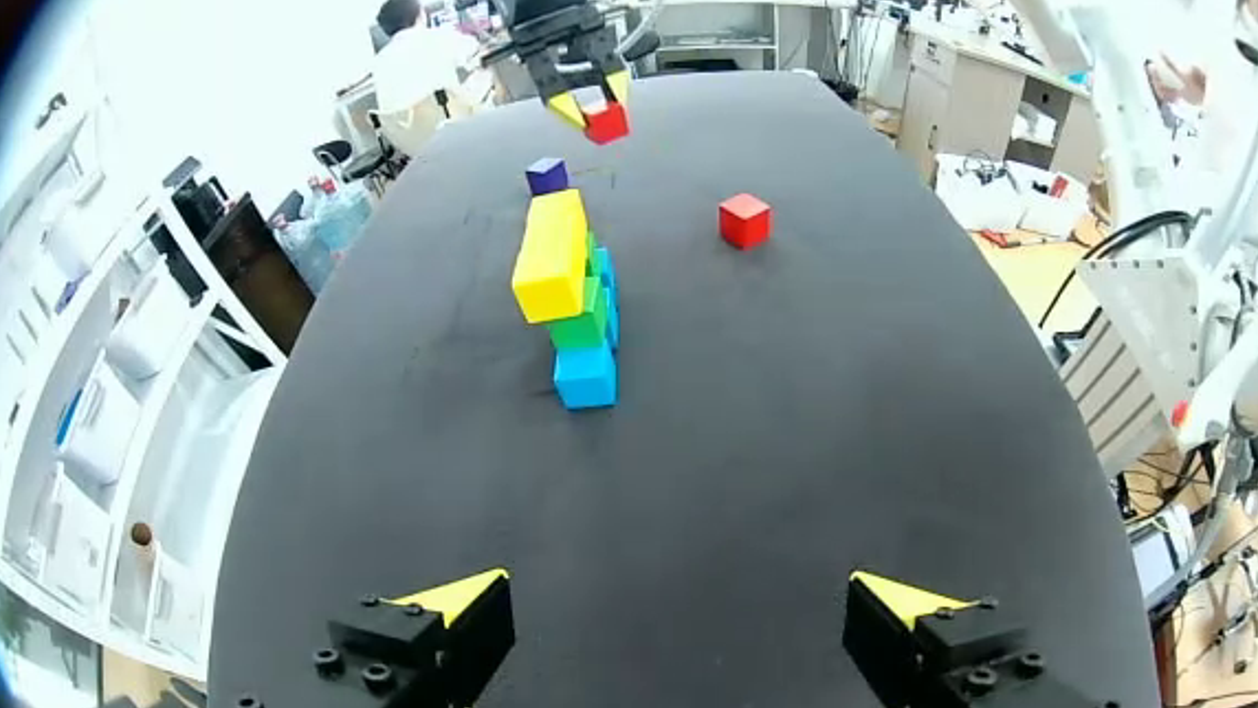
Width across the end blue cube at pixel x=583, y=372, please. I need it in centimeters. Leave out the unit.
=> 3.5
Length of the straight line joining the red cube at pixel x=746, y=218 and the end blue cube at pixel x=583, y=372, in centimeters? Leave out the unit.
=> 18.2
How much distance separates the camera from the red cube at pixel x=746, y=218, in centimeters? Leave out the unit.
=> 33.5
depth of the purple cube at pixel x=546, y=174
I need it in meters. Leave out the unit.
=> 0.414
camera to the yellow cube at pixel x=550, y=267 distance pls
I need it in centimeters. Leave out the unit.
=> 22.7
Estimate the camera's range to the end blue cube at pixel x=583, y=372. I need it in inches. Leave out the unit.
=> 10.3
